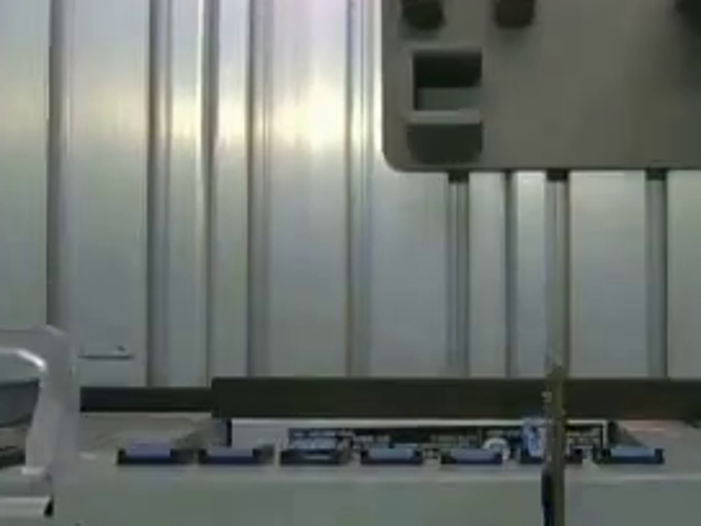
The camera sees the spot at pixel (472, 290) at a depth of 40.4 cm.
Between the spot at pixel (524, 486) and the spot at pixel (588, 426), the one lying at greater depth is the spot at pixel (588, 426).
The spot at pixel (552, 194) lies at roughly 40.3 cm from the camera.
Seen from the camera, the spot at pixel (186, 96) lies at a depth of 42.3 cm.
